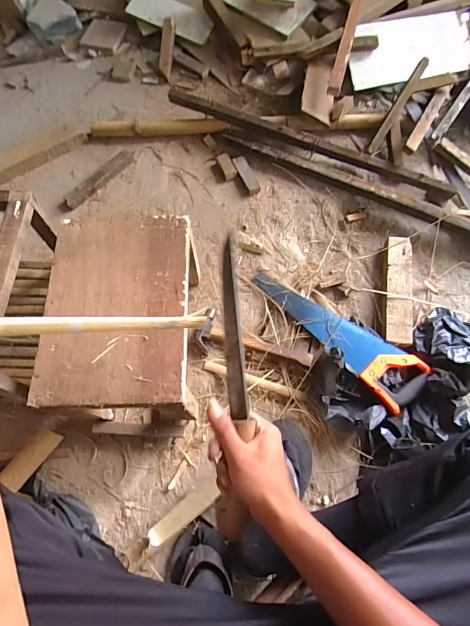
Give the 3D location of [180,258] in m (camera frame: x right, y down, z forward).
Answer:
(-0.092, -0.092, 0.623)

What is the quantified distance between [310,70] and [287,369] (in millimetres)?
796

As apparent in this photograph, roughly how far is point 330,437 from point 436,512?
0.947 ft

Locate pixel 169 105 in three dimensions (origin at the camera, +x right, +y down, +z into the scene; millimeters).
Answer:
(-186, -590, 1062)

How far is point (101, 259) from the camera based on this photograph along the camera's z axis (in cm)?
61.8

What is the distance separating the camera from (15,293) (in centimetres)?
80.7

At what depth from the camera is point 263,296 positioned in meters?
0.828

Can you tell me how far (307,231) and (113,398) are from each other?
60.9 cm

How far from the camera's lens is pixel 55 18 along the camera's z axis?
44.83 inches

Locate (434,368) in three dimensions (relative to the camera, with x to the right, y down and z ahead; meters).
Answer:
(0.398, 0.111, 0.746)

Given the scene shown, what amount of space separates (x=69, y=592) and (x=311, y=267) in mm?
735

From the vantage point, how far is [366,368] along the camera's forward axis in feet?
2.528

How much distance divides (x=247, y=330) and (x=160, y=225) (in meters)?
0.294

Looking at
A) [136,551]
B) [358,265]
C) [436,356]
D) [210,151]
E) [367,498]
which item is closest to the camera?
[367,498]

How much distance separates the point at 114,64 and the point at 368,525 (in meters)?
1.318

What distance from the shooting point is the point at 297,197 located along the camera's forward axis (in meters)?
0.938

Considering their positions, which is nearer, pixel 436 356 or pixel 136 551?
pixel 136 551

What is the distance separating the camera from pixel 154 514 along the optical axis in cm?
70.5

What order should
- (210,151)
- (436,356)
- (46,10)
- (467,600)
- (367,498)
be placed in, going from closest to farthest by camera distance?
(467,600)
(367,498)
(436,356)
(210,151)
(46,10)

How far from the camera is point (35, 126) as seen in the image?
103.4 centimetres

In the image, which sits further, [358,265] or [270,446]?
[358,265]

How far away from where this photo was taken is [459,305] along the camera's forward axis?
0.858 meters
